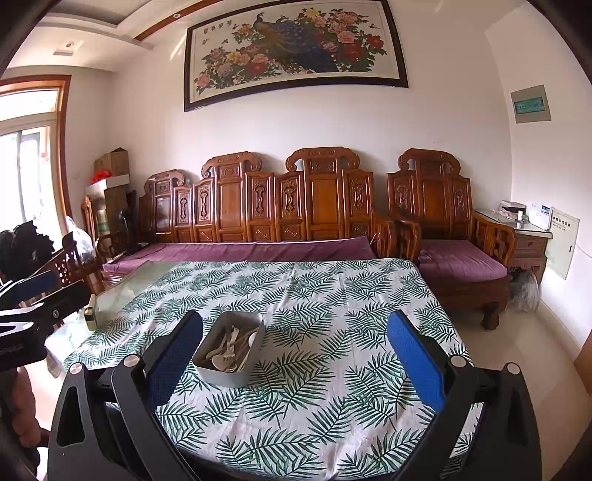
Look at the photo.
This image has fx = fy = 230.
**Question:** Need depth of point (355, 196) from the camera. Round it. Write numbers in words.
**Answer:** Five feet

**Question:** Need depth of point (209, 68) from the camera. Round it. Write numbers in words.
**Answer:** Four feet

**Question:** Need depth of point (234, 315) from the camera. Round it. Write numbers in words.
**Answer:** Two feet

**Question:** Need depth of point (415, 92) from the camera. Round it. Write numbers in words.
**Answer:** Four feet

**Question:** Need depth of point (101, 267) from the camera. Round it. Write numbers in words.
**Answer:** Five feet

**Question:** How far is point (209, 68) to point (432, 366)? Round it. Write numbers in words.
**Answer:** Seven feet

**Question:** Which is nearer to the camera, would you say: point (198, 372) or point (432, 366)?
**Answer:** Point (432, 366)

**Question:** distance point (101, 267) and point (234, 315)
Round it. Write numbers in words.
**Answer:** Six feet

